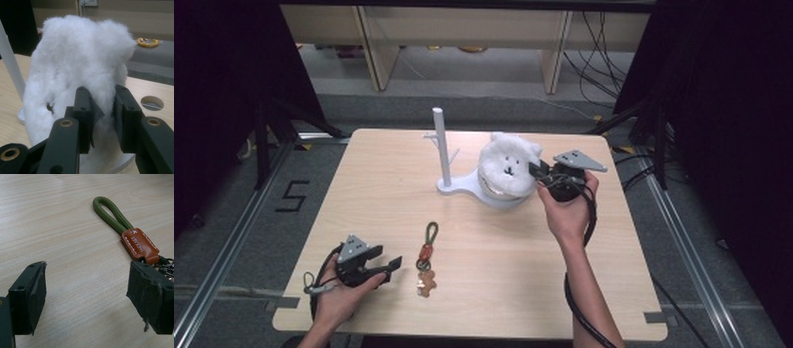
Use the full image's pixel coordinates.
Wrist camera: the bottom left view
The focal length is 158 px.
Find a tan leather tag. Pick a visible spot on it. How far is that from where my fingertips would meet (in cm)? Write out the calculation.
Where the fingertips would meet: pixel (88, 271), depth ≈ 11.4 cm
Tan leather tag: pixel (133, 235), depth ≈ 15.4 cm
Forward = object depth - fingertip depth = 15.4 - 11.4 = 4.0 cm
Right of the fingertips ≈ 4.7 cm
Down from the fingertips ≈ -3.3 cm
Straight-line distance = sqrt(forward^2 + right^2 + down^2) = sqrt(4.0^2 + 4.7^2 + (-3.3)^2) = 7.0 cm
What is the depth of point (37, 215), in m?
0.170
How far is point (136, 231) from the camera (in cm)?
15.6
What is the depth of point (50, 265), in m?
0.133
